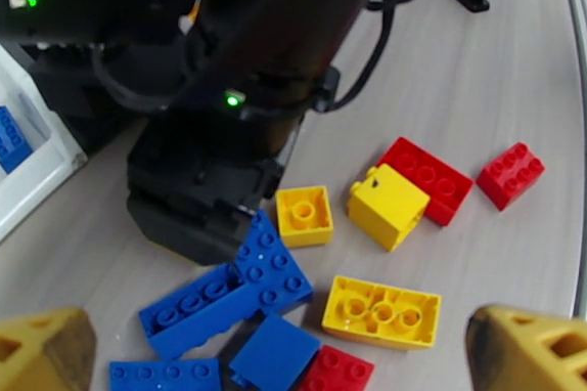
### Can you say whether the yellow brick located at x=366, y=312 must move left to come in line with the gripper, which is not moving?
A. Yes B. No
A

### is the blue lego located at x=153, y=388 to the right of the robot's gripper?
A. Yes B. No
B

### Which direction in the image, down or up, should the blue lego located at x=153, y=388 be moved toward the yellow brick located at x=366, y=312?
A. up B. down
A

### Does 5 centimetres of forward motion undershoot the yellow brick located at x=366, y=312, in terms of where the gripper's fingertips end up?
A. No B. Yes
B

